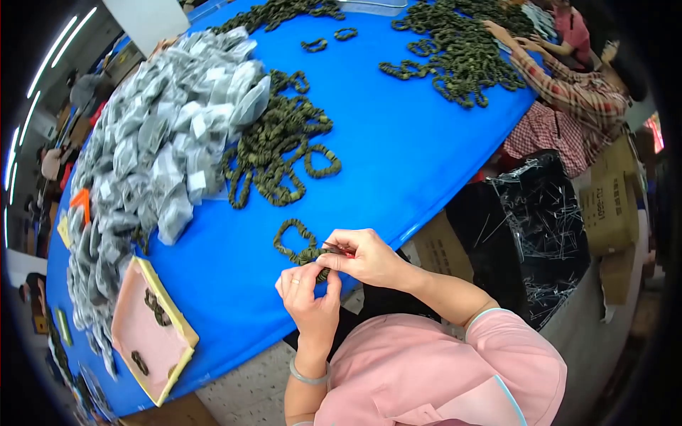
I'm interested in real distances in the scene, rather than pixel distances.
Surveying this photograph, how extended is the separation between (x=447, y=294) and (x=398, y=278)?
3.44 inches

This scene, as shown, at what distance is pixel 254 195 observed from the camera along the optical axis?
38.8 cm

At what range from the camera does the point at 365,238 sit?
0.905 feet

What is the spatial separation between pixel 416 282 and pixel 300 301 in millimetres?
155

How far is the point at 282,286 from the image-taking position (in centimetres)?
29.2

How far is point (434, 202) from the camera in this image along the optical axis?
0.377 meters

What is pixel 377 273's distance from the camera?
0.267 metres

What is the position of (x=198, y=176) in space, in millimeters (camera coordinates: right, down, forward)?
(-284, -79, 369)

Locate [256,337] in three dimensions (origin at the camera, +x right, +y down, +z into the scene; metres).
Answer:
(-0.154, 0.227, 0.338)

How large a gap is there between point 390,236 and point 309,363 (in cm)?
24.9

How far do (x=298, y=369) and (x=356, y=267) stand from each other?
19.8 cm

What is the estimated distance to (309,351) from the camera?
0.270 m

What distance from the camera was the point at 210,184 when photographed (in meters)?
0.373

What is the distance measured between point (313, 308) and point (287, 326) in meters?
0.133

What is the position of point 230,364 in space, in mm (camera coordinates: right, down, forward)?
(-220, 299, 322)

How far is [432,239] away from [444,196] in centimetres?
50.4

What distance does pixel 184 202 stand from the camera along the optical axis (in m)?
0.350

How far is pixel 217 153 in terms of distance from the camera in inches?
14.81
